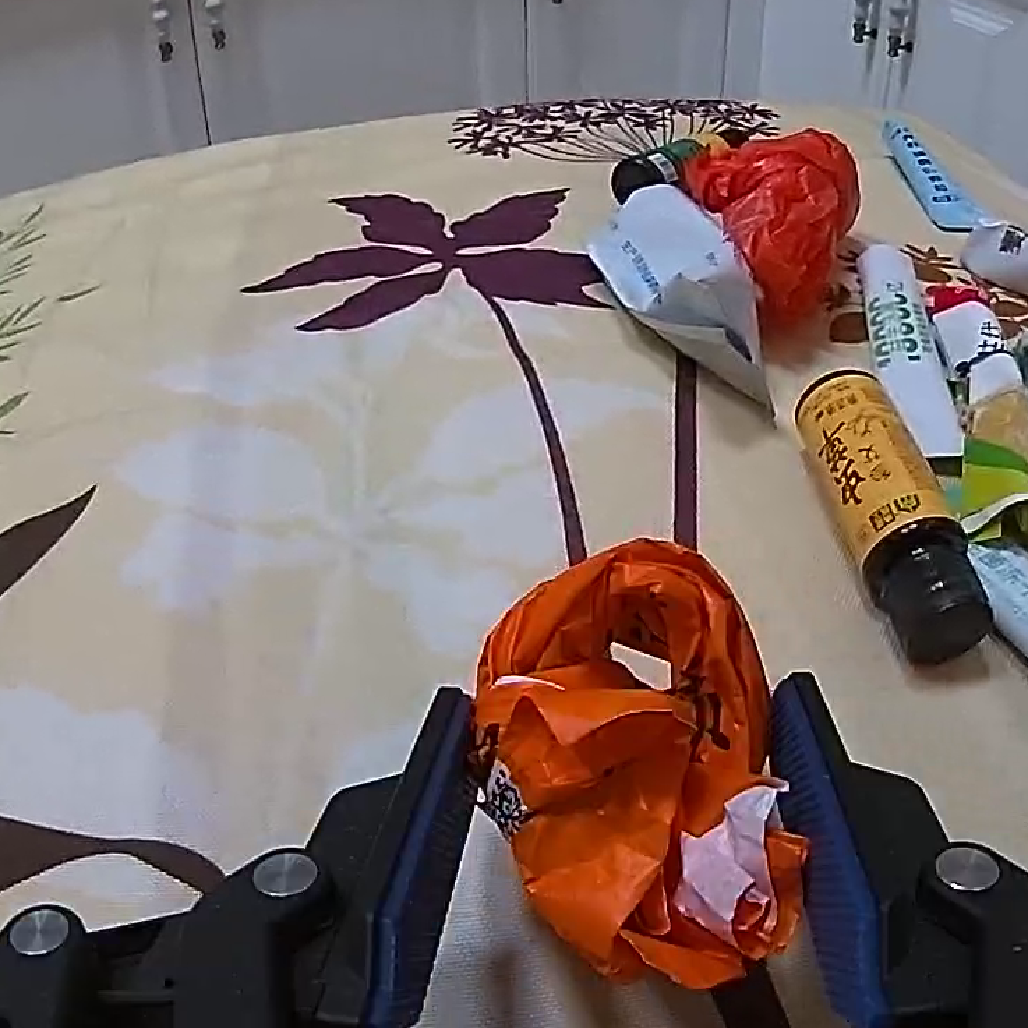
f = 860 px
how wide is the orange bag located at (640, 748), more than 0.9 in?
Yep
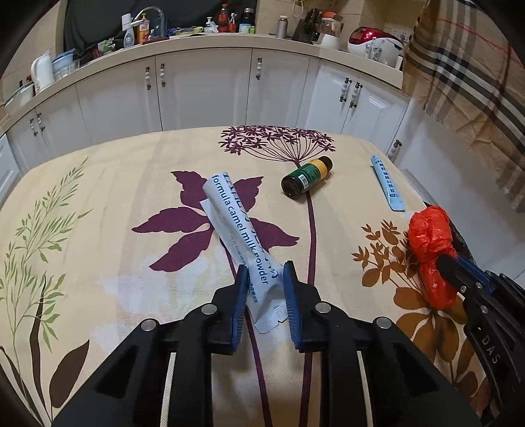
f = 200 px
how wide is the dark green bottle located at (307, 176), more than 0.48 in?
Yep
